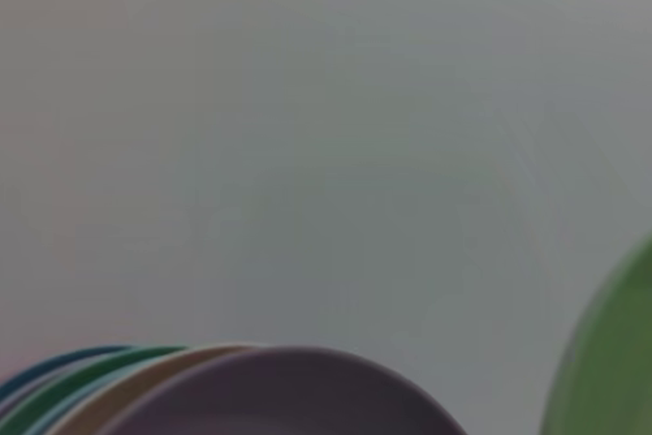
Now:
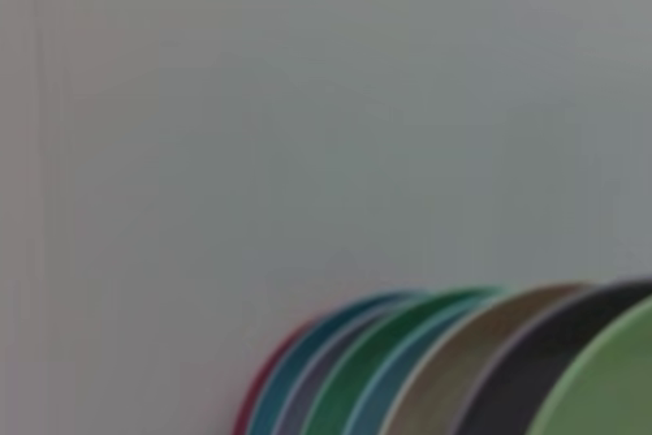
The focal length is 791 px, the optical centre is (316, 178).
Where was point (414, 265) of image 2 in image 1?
[140, 321]
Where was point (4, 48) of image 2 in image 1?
out of view
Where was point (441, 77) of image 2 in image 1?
[190, 133]
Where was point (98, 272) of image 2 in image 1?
out of view
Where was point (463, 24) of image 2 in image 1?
[218, 83]
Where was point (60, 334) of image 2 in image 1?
out of view
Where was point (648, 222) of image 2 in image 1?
[375, 292]
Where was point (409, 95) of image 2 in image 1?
[155, 147]
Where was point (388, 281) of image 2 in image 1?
[109, 338]
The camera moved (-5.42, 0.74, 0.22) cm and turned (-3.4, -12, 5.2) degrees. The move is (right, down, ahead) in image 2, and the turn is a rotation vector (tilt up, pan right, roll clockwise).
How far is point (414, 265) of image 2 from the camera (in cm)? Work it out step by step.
Match in image 1: (140, 321)
Lens distortion: small
Without the rotation = (140, 321) rotated by (3.4, 12, -5.2) degrees = (320, 278)
Parallax in x = 320 − 414 = -94 px
Pixels from centre = 320 − 316 = 4 px
Depth = (focal length × move right − pixels from centre × move ahead) / parallax = (791 × (-5.42) − 4 × 0.22) / (-94) = (-4287.22 − 0.88) / (-94) = -4288.1 / (-94) = 45.6 cm
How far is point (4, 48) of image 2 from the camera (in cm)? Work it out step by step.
Match in image 1: out of view, so can't triangulate
Depth by eye ≈ 42.6 cm
